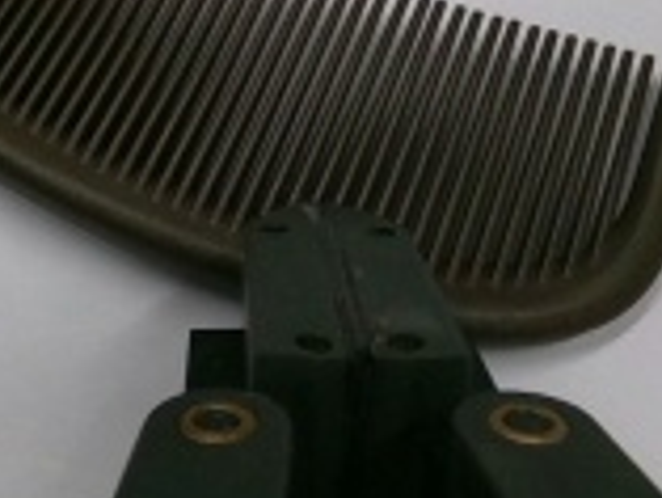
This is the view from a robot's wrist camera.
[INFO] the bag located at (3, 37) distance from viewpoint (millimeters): can't see any bag
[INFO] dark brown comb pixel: (293, 94)
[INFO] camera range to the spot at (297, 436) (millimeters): 74
